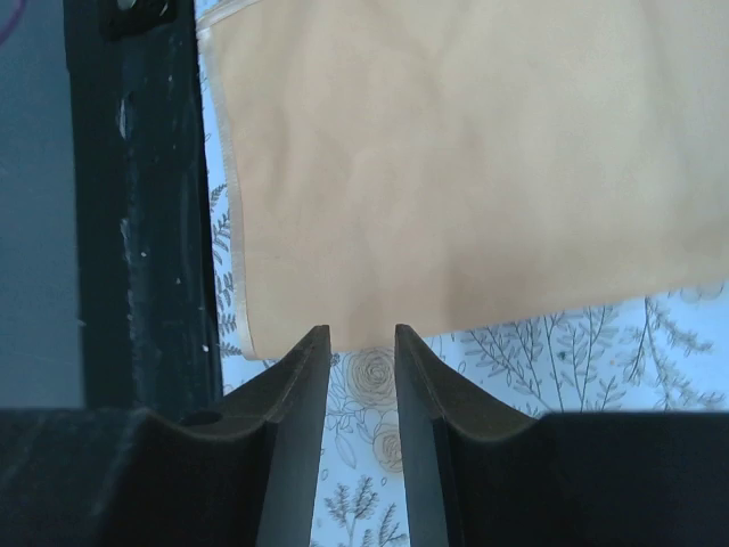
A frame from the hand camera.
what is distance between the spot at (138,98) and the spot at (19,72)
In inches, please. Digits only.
5.6
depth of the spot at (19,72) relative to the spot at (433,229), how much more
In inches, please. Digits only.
5.3
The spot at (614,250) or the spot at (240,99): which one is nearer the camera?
spot at (614,250)
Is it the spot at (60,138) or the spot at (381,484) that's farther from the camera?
spot at (60,138)
